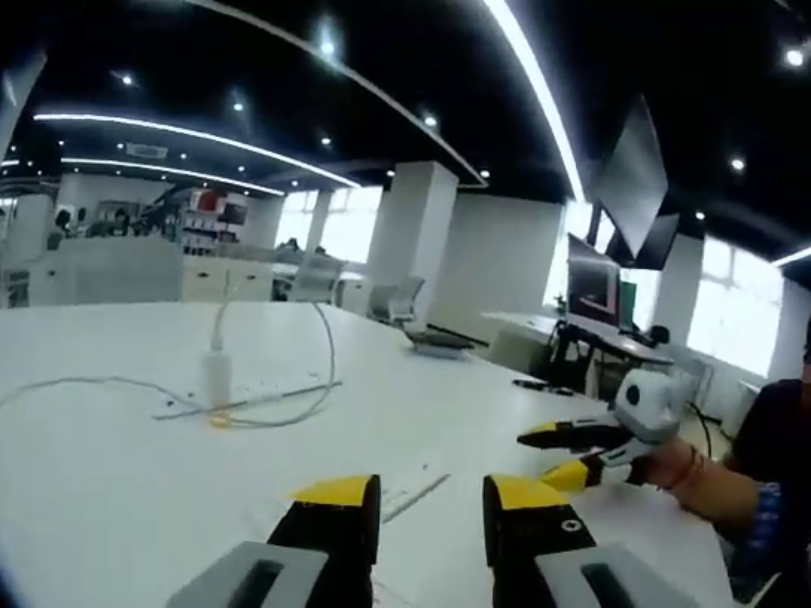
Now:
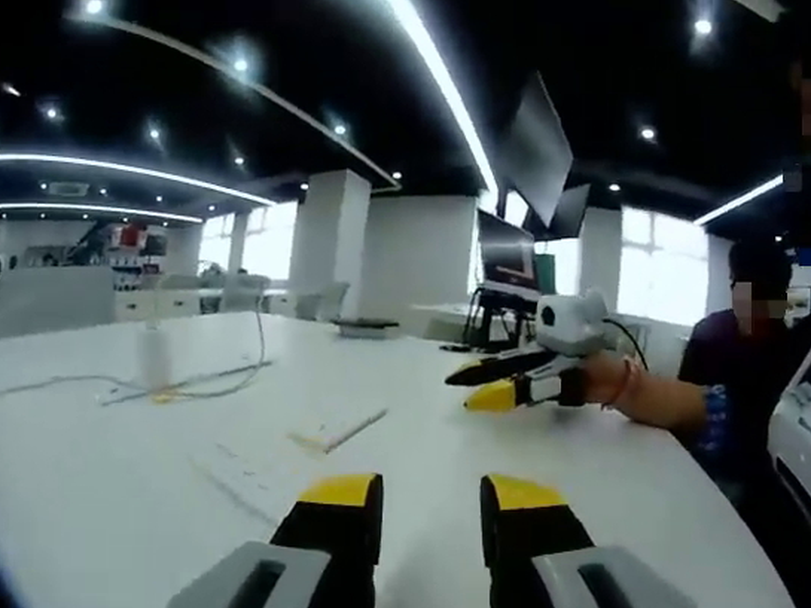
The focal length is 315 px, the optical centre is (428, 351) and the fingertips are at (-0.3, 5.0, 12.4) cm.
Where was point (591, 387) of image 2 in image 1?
[655, 470]
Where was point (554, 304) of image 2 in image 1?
[641, 382]
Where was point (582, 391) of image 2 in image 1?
[645, 472]
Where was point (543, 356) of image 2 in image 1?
[619, 433]
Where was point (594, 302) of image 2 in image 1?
[679, 386]
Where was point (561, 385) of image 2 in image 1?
[631, 472]
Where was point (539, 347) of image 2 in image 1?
[615, 420]
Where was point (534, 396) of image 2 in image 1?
[604, 480]
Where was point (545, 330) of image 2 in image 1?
[626, 407]
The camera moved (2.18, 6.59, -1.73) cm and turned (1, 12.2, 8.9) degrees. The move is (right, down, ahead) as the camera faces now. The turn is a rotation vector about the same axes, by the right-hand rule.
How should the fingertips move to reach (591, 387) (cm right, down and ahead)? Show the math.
Match in image 1: (655, 470)
Lens distortion: too large to triangulate
Estimated depth ≈ 29.1 cm
Right of the camera ≈ 16.7 cm
Down from the camera ≈ 3.7 cm
From the fingertips = (right, down, depth) - fingertips = (16.7, 3.7, 29.1) - (-0.3, 5.0, 12.4) = (17.0, -1.3, 16.7) cm
If I closed now, would that point be between the fingertips? no
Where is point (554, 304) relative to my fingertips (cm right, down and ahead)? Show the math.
Match in image 1: (641, 382)
Lens distortion: too large to triangulate
Estimated depth ≈ 28.3 cm
Right of the camera ≈ 12.1 cm
Down from the camera ≈ -4.5 cm
From the fingertips = (right, down, depth) - fingertips = (12.1, -4.5, 28.3) - (-0.3, 5.0, 12.4) = (12.4, -9.5, 15.9) cm
If I closed now, would that point be between the fingertips? no
